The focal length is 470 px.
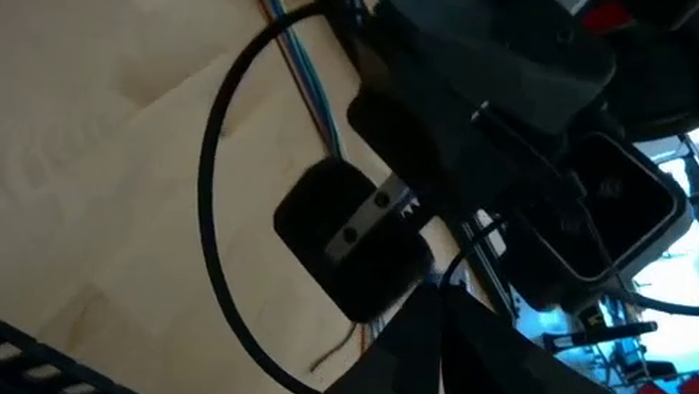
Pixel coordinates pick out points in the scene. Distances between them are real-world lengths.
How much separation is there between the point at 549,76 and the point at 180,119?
9.00 inches

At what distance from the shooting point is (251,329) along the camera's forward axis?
28.8cm

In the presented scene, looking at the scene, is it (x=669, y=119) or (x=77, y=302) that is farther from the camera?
(x=77, y=302)

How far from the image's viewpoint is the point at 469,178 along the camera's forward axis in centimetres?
15.4

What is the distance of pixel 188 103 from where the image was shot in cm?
30.9

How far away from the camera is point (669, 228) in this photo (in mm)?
152

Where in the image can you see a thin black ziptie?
(207, 207)

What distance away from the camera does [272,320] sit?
0.307 m

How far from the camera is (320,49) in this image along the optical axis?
471 mm

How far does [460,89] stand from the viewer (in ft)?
0.455

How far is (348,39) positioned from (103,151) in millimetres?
320

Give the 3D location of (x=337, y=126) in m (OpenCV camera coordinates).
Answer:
(-0.010, -0.066, 0.453)

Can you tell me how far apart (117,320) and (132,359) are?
20mm

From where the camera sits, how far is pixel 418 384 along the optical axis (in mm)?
59

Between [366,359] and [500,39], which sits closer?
[366,359]

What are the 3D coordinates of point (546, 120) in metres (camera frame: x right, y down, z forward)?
(0.062, -0.024, 0.142)

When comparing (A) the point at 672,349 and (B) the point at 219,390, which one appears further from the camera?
(A) the point at 672,349
